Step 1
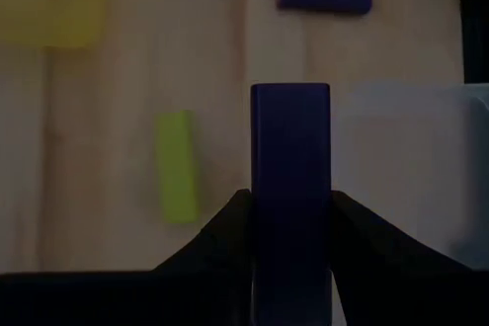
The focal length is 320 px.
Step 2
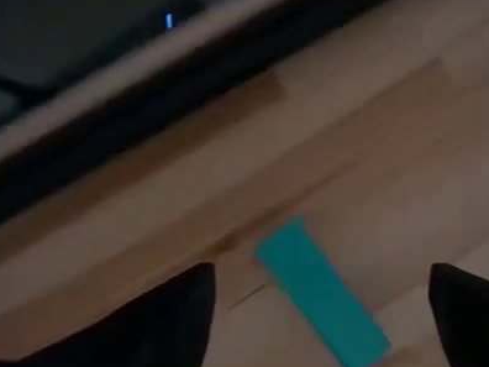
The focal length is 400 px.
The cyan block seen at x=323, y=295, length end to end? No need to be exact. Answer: 75 millimeters
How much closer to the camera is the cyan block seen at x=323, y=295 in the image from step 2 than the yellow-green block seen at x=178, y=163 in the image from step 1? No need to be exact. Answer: 34 millimeters
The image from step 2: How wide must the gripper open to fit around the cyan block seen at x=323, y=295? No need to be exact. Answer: 25 millimeters
